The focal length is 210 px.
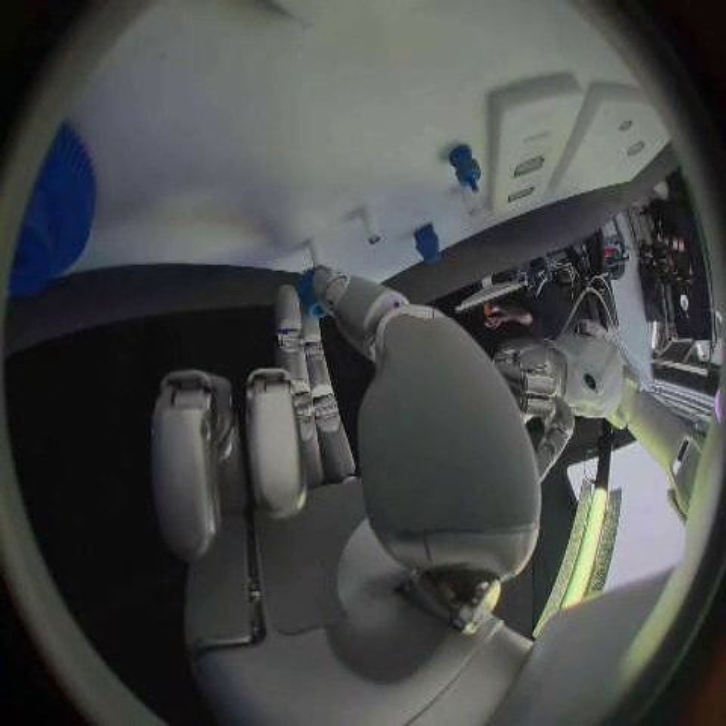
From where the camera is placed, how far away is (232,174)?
6.0 centimetres

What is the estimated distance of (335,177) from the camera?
0.09 m

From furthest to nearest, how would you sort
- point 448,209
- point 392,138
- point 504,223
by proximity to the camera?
point 504,223 → point 448,209 → point 392,138

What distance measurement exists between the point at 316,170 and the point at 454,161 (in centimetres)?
7.5

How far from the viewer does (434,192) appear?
117 mm

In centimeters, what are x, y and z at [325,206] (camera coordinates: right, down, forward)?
(-1.8, -7.3, 10.5)

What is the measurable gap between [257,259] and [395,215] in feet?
0.34

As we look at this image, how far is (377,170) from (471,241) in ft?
0.64

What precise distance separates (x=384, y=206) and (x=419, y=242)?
2.28 inches

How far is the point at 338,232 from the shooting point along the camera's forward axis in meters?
0.13

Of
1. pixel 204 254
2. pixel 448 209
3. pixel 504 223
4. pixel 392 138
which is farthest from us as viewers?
pixel 504 223

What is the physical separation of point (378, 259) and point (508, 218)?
15.9 centimetres

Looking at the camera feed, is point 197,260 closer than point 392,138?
No

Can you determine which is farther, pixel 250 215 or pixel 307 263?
pixel 307 263

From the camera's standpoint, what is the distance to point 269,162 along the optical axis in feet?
0.21

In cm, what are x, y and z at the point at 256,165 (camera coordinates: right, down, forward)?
(-4.1, -6.5, 6.2)

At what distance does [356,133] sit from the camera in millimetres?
64

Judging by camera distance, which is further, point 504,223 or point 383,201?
point 504,223

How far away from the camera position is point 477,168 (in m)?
0.08

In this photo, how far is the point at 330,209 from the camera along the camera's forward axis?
0.11 meters

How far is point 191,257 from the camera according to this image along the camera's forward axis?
3.52 inches

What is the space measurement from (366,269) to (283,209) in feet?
0.46

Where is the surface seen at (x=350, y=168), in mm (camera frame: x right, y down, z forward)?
(-3, -77, 83)
